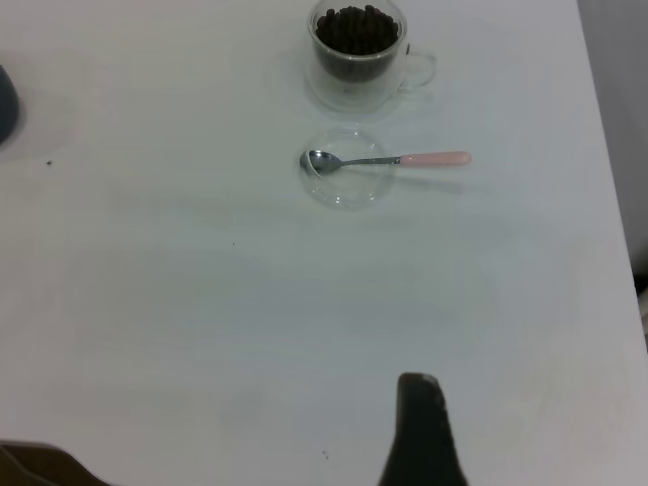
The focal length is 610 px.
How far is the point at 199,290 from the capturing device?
1.618 feet

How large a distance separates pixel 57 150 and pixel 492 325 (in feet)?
1.32

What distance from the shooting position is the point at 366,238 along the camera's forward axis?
523mm

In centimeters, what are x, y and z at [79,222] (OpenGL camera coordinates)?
(-19.9, 2.2, -51.6)

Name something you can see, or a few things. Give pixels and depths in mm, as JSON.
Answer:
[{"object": "cup lid", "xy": [349, 187], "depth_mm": 546}, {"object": "pink spoon", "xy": [390, 160], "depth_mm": 560}, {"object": "coffee cup", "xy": [356, 57], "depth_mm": 535}]

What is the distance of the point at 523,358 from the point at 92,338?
1.083 feet

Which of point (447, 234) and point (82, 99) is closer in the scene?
point (447, 234)

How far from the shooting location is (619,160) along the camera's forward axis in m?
0.97

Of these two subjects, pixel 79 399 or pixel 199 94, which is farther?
pixel 199 94

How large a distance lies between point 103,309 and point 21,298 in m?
0.06

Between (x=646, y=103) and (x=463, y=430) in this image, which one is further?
(x=646, y=103)

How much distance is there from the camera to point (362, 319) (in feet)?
1.60

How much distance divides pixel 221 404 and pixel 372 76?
1.049 ft

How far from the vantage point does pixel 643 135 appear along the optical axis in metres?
0.92

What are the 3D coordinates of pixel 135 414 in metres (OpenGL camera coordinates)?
(-0.132, -0.119, -0.446)

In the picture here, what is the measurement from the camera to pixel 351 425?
0.45 metres

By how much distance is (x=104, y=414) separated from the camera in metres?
0.45

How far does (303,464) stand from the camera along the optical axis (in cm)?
43.5
